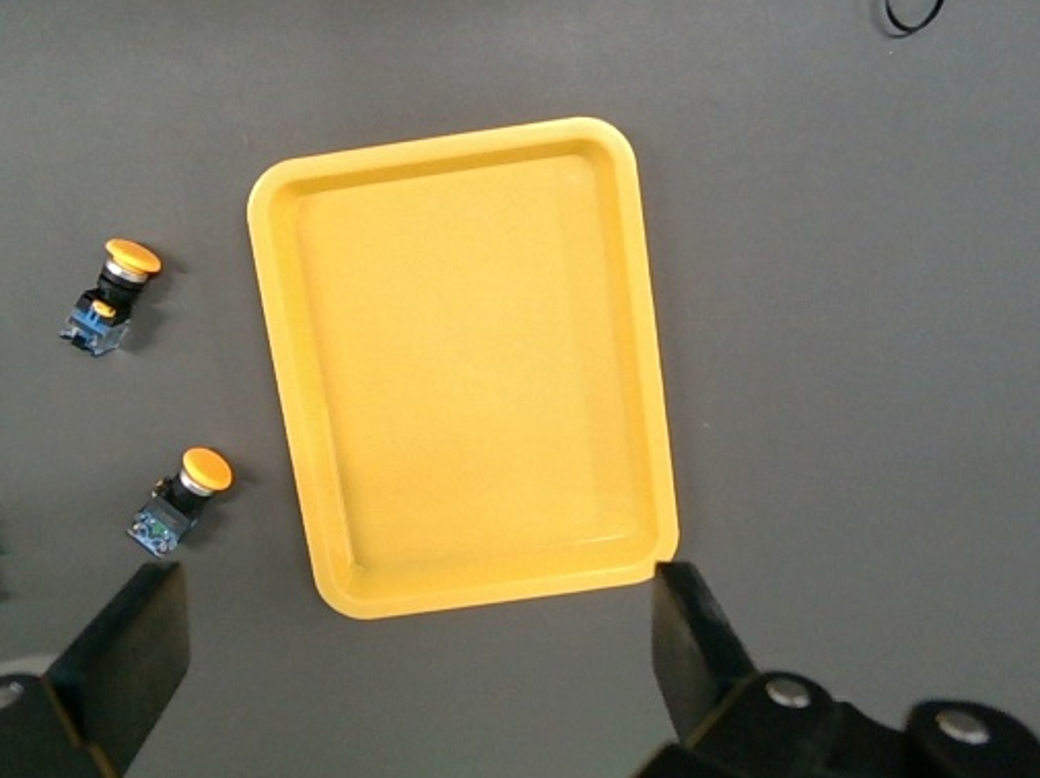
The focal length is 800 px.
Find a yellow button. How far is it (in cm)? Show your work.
Location: (206, 466)
Endpoints: (185, 451), (227, 485)
Size in pixels = sqrt((227 - 185)**2 + (485 - 451)**2) = 54 px
Physical size ~ 3.8 cm
Depth = focal length * physical size / size in pixels = 800 * 3.8 / 54 = 56.3 cm
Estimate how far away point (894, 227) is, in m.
0.562
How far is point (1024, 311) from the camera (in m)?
0.568
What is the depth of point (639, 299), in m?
0.550
